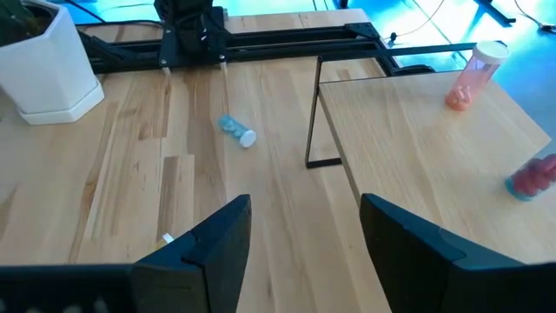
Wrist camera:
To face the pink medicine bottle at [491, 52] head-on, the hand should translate six inches right and two inches up.
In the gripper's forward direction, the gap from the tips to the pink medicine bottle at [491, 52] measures six inches.
